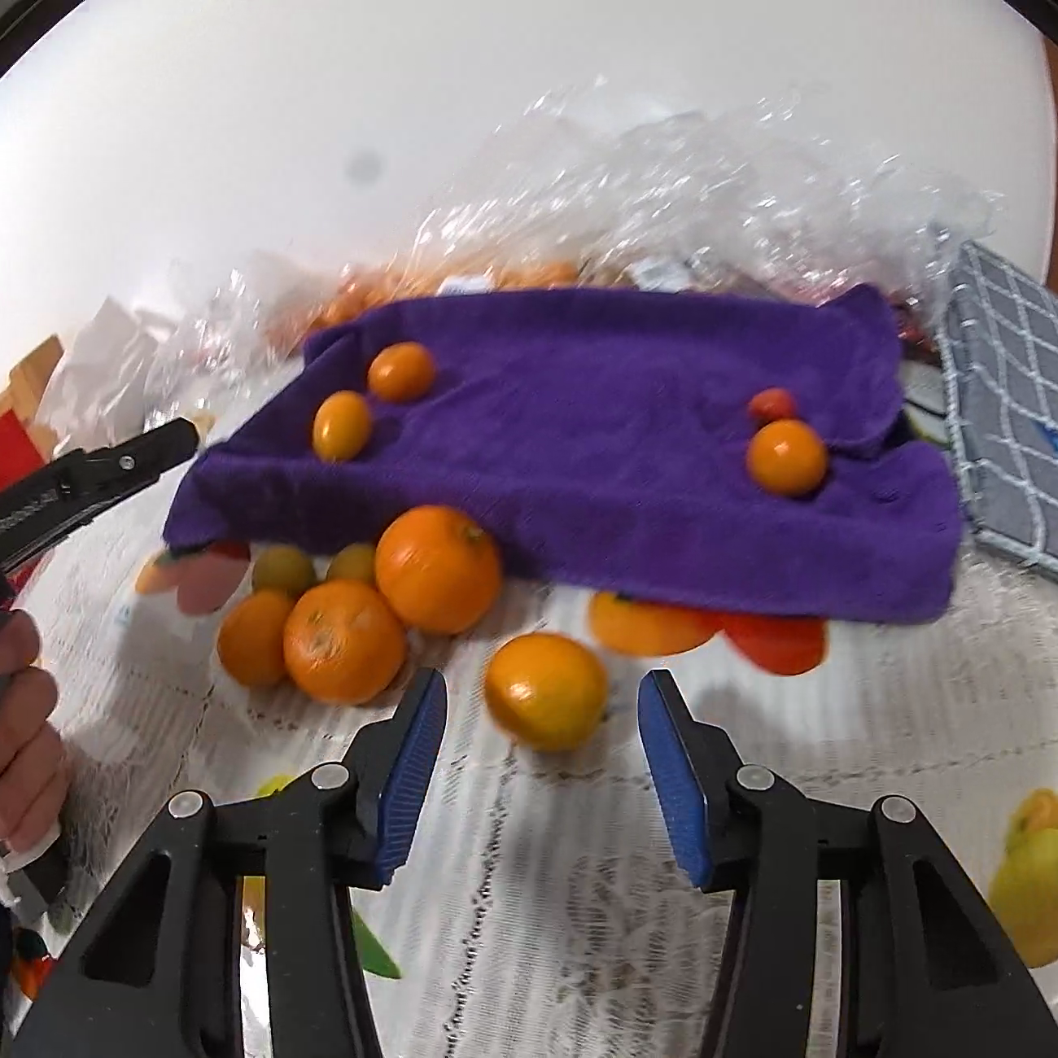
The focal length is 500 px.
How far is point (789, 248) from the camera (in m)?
0.284
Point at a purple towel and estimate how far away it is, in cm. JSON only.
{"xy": [583, 424], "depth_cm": 24.1}
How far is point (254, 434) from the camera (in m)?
0.236
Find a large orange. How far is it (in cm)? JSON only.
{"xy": [435, 560], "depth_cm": 14.9}
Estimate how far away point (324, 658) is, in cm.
13.8
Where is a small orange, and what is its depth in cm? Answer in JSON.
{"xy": [344, 644], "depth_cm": 14.0}
